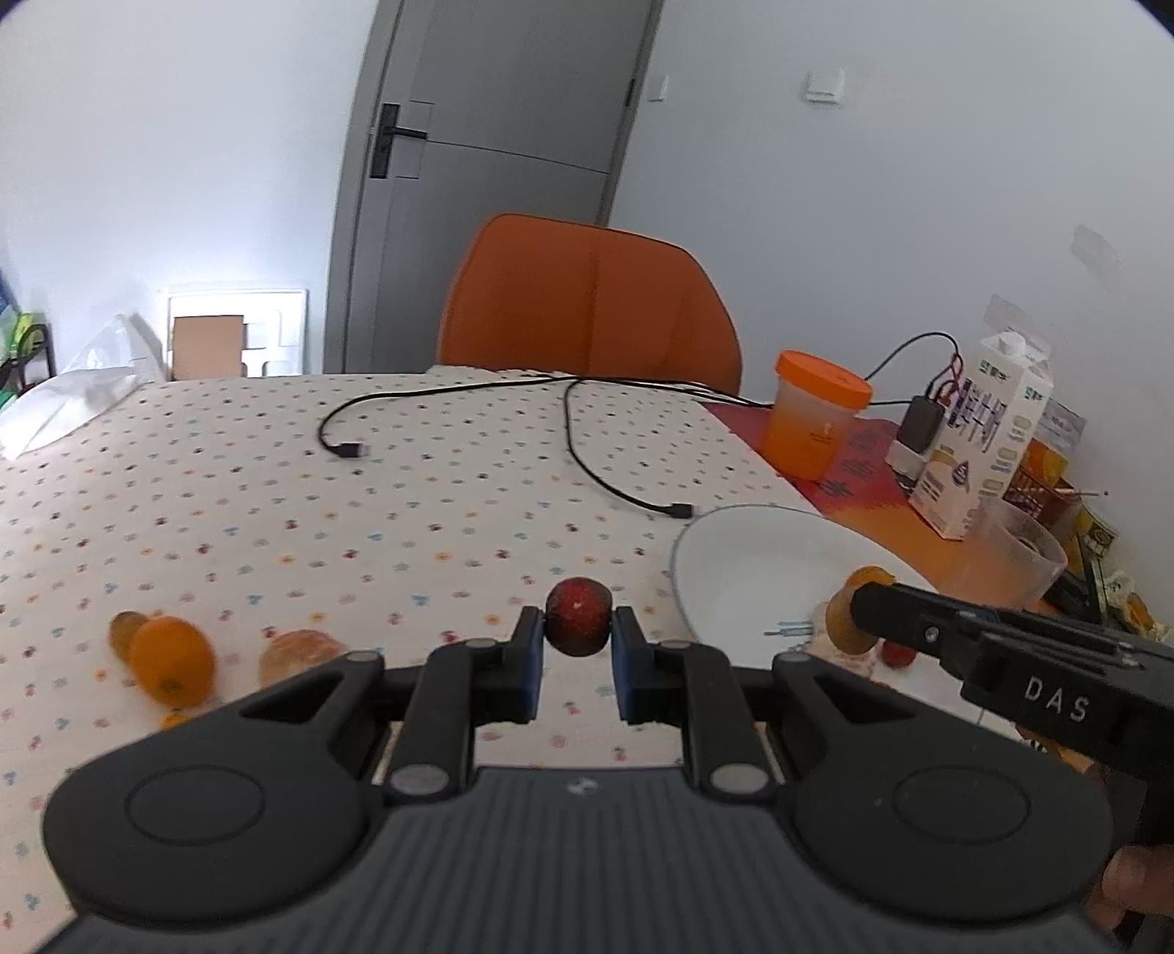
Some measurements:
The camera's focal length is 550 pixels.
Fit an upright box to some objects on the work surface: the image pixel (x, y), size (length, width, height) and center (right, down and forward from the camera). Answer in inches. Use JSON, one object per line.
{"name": "orange fruit", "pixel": [169, 658], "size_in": [1.5, 1.0, 1.4], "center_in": [-6.7, 3.1, 6.5]}

